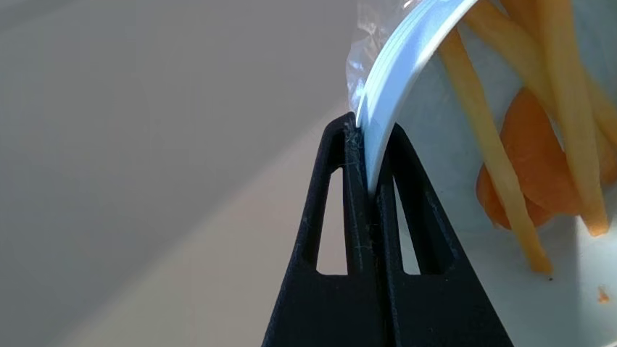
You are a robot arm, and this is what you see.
Question: Work out how far the surface at (64, 187) is from the camera's viewpoint.
(a) 51 inches (b) 12 inches (c) 25 inches
Answer: b

Question: How far does the camera sit from the surface at (120, 345)?
(a) 11 inches (b) 5 inches (c) 2 inches
Answer: a

Question: How far into the scene is the surface at (230, 273), counting from the camera?
(a) 12 inches (b) 7 inches
Answer: a

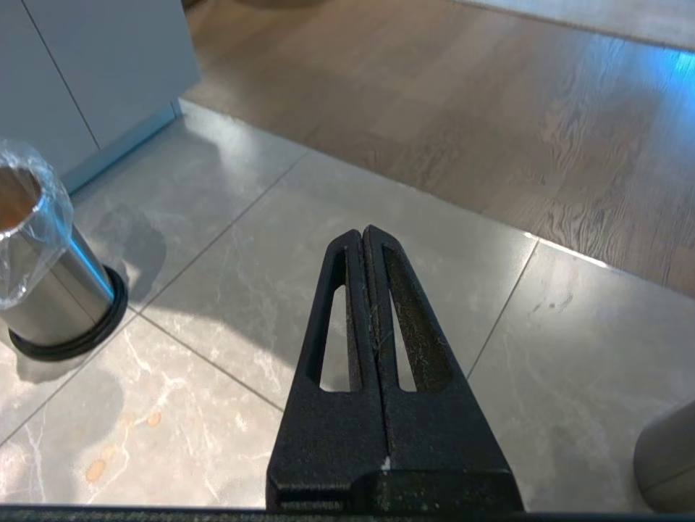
Question: Work out how far the surface at (604, 409) is from the camera's viewpoint.
(a) 66 inches (b) 30 inches (c) 144 inches (d) 313 inches
Answer: b

Question: How far does the camera sit from the surface at (584, 27)?
(a) 34 inches (b) 61 inches
Answer: b

Question: How far into the scene is the surface at (475, 183), counting from the camera?
(a) 44 inches (b) 6 inches (c) 22 inches (d) 11 inches
Answer: a

